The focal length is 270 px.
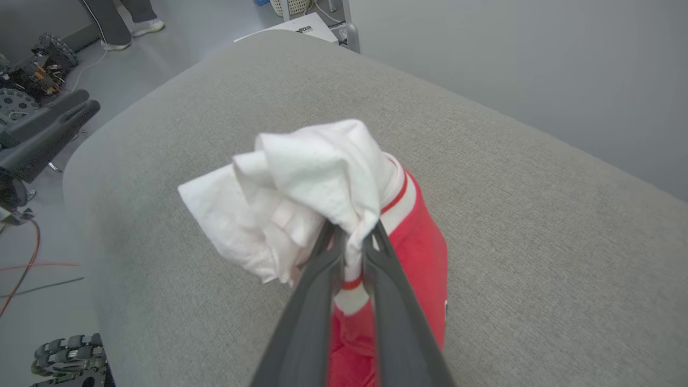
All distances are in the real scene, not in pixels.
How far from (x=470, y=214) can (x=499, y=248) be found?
0.113 feet

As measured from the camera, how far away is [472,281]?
0.652 ft

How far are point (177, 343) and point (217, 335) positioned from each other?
0.125 ft

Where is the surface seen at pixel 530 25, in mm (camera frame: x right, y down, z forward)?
(269, -238, 368)

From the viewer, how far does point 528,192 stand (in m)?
0.23

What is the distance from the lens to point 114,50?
1.48 meters

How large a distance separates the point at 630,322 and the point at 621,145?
321mm

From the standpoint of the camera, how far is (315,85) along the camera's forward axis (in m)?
0.36

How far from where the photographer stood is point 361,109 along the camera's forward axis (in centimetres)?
32.0

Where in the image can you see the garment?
(301, 194)

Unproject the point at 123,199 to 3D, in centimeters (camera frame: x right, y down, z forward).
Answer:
(-27.7, 0.9, 32.7)

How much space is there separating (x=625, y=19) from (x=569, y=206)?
25.6 cm

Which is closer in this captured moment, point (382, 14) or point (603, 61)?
point (603, 61)

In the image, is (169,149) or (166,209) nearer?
(166,209)

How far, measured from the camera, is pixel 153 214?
0.30 meters

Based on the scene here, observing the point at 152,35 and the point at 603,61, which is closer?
the point at 603,61

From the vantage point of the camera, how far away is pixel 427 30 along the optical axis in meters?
0.52

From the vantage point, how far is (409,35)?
1.852ft
